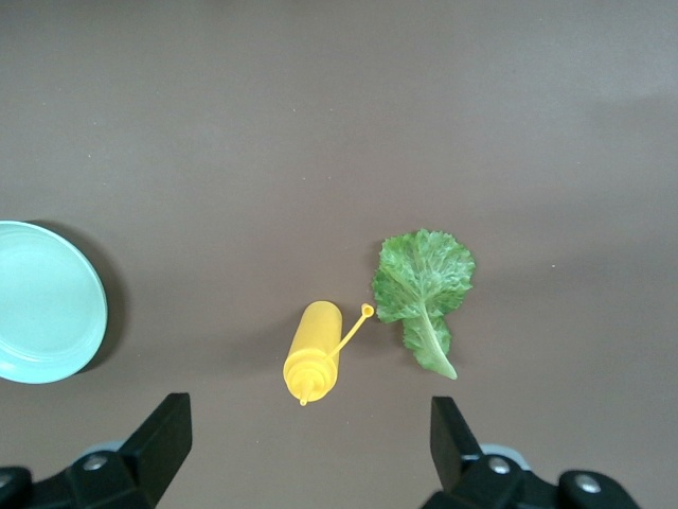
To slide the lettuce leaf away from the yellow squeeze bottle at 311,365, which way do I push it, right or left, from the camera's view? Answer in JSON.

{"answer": "right"}

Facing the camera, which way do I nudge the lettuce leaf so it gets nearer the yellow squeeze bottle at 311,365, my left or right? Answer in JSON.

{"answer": "right"}

